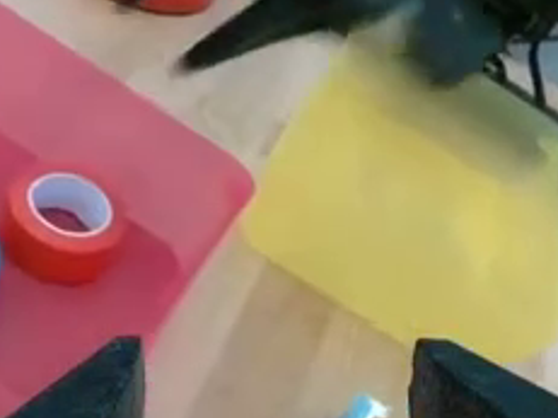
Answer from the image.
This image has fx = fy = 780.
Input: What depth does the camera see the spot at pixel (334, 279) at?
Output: ~45.8 cm
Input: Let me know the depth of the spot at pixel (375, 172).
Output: ~58.2 cm
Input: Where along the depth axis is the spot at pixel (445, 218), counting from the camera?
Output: ~58.4 cm
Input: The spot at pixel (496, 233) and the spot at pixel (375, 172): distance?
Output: ~10.1 cm
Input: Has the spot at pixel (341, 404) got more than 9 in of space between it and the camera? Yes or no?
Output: yes
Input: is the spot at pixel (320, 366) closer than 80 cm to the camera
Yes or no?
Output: yes
